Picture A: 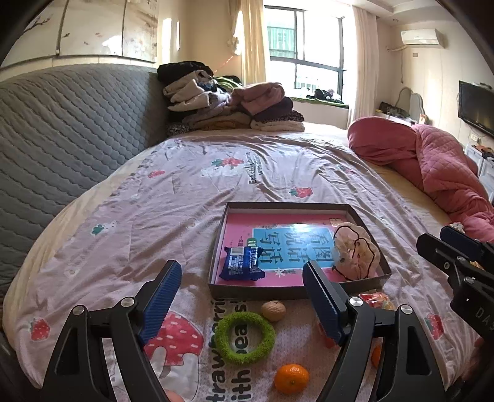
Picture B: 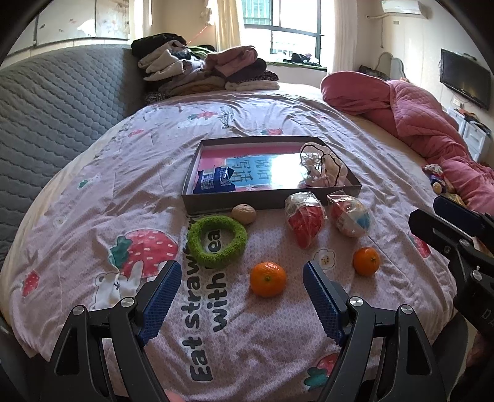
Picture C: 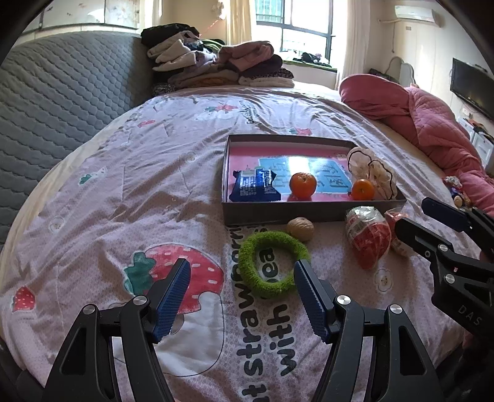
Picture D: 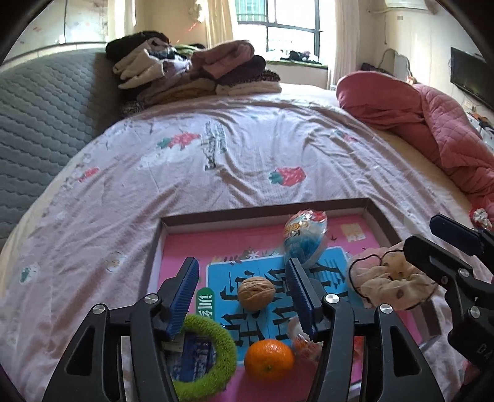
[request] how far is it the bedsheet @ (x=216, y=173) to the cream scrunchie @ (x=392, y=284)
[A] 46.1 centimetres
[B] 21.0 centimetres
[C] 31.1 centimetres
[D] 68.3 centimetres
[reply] C
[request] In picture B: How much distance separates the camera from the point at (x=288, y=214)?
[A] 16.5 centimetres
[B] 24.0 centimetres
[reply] B
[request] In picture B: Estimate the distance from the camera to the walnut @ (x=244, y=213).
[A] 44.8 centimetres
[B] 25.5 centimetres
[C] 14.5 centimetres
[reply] B
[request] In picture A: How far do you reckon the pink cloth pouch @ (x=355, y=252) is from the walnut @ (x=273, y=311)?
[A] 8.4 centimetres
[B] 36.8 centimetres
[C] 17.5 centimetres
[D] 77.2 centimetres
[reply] C
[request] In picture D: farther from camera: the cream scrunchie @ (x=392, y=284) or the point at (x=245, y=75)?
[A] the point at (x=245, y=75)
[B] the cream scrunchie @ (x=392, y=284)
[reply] A
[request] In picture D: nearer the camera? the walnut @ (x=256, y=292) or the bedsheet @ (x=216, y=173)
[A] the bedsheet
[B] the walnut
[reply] B
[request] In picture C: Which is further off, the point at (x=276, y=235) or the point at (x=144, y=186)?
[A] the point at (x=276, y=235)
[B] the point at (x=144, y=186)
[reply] B
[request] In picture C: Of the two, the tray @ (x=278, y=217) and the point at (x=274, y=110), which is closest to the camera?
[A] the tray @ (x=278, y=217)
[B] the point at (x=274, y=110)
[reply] A
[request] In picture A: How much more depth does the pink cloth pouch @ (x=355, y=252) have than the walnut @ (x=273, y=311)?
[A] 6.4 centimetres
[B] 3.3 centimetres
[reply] A
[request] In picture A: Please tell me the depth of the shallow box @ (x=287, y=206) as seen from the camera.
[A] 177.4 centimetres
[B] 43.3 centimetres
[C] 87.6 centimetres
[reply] B
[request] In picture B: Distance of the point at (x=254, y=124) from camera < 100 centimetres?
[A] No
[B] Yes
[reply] B
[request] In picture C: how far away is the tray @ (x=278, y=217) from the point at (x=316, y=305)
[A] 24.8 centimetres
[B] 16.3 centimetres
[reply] B
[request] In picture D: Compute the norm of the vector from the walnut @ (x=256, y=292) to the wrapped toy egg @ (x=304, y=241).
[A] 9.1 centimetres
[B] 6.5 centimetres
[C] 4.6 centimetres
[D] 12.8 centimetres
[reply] B
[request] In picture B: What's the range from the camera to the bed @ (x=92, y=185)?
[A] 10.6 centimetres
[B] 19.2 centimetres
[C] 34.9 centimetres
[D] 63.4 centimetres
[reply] C
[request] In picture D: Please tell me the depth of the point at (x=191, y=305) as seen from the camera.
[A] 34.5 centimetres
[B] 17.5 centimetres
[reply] B
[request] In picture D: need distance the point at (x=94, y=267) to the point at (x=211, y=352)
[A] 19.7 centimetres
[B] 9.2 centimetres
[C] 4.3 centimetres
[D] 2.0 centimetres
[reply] A
